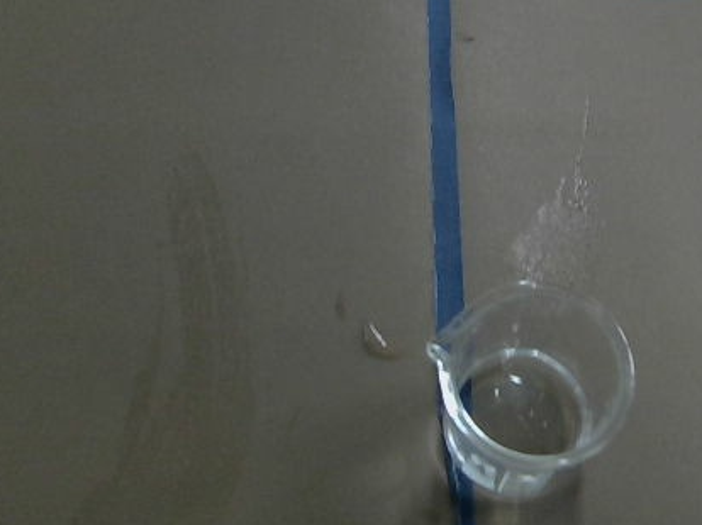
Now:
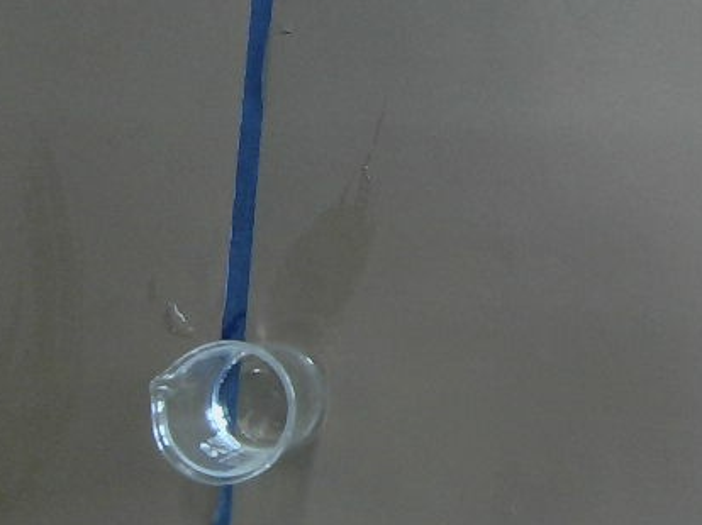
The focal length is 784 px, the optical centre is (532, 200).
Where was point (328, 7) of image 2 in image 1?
[509, 17]
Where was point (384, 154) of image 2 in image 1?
[596, 148]
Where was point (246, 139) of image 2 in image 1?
[439, 139]
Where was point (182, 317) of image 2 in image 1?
[380, 338]
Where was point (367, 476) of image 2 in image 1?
[653, 522]
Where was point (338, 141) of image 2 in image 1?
[543, 137]
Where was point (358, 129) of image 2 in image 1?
[563, 125]
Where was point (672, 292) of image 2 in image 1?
out of view
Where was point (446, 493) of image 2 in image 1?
out of view
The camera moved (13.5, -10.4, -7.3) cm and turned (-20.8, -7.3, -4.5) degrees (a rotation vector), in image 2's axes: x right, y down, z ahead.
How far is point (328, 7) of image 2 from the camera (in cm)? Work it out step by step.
Same point in image 1: (509, 17)
Lens distortion: small
Without the rotation = (509, 17) rotated by (20.8, 7.3, 4.5) degrees = (645, -327)
Parallax in y = -327 - 7 = -334 px
Pixels from centre = -327 - 200 = -527 px
Depth = (focal length * move down - pixels from centre * move ahead) / parallax = (784 * (-10.4) - (-527) * (-7.3)) / (-334) = (-8153.6 - 3847.1) / (-334) = -12000.7 / (-334) = 35.9 cm
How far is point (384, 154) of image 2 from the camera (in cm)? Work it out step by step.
Same point in image 1: (596, 148)
Lens distortion: small
Without the rotation = (596, 148) rotated by (20.8, 7.3, 4.5) degrees = (727, -153)
Parallax in x = 727 - 384 = 343 px
Pixels from centre = 727 - 532 = 195 px
Depth = (focal length * move right - pixels from centre * move ahead) / parallax = (784 * 13.5 - 195 * (-7.3)) / 343 = (10584 - (-1423.5)) / 343 = 12007.5 / 343 = 35.0 cm
